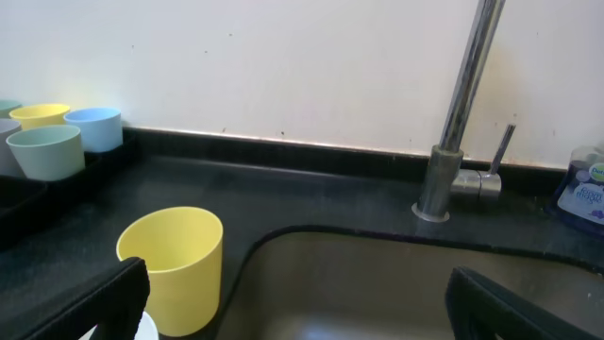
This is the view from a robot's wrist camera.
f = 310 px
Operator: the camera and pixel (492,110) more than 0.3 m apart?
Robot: Yes.
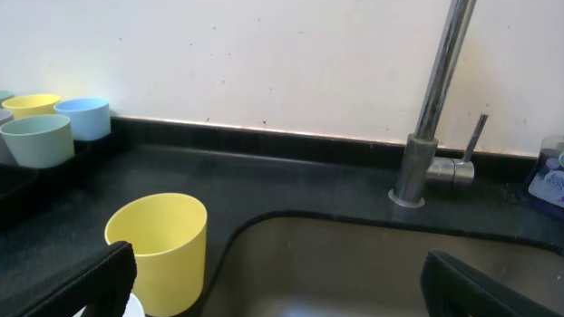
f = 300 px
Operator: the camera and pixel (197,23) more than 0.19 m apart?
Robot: Yes.
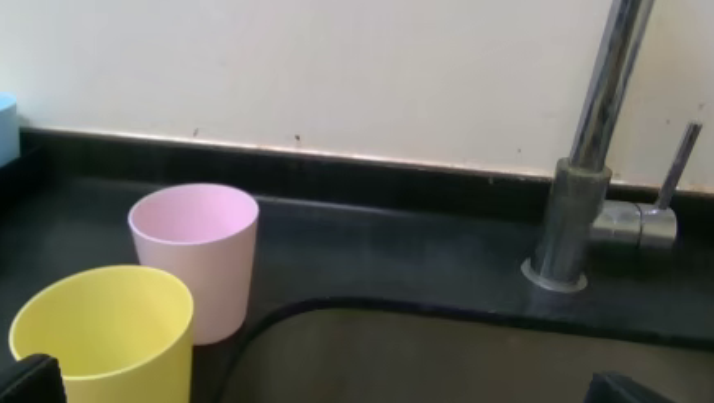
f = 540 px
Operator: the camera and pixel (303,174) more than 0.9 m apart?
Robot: No.
